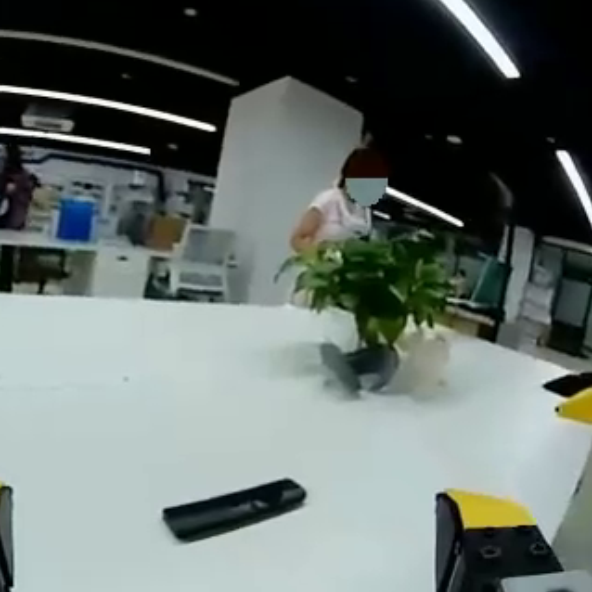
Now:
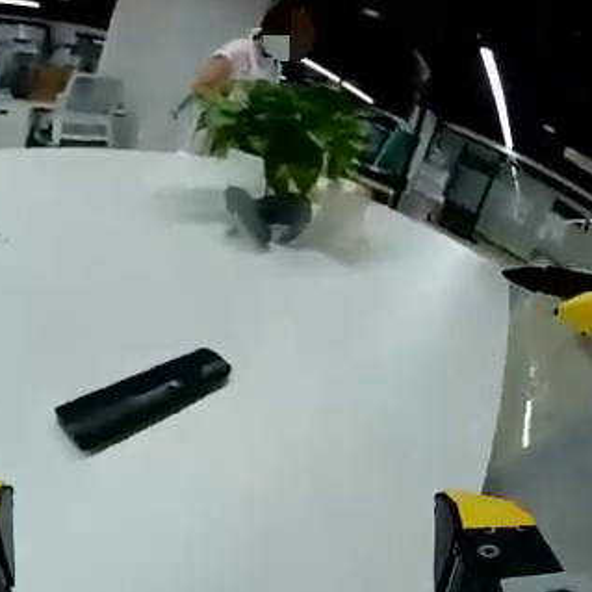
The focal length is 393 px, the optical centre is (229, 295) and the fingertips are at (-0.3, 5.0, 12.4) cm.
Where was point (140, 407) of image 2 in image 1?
[231, 515]
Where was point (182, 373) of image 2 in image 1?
[266, 496]
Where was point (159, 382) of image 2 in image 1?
[246, 500]
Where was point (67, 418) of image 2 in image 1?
[171, 516]
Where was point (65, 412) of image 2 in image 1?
[170, 513]
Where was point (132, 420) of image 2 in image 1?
[224, 523]
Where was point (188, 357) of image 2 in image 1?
[273, 484]
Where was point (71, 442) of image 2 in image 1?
[172, 533]
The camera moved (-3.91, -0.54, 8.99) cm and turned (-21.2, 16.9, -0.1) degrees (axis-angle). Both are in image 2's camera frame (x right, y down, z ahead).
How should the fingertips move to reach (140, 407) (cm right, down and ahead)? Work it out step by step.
In image 1: (231, 515)
Lens distortion: too large to triangulate
Depth ≈ 26.7 cm
Right of the camera ≈ -6.4 cm
Down from the camera ≈ 7.9 cm
Offset = (right, down, depth) - fingertips = (-6.4, 7.9, 26.7) - (-0.3, 5.0, 12.4) = (-6.1, 2.9, 14.3) cm
Is that point where the fingertips would close? no
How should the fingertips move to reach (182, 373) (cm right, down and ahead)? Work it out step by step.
In image 1: (266, 496)
Lens distortion: too large to triangulate
Depth ≈ 30.7 cm
Right of the camera = (x - centre x) × depth / focal length = (182 - 229) × 30.7 / 393 = -3.7 cm
Down from the camera = (y - centre y) × depth / focal length = (373 - 295) × 30.7 / 393 = 6.1 cm
Offset = (right, down, depth) - fingertips = (-3.7, 6.1, 30.7) - (-0.3, 5.0, 12.4) = (-3.4, 1.1, 18.3) cm
Is that point where the fingertips would close? no
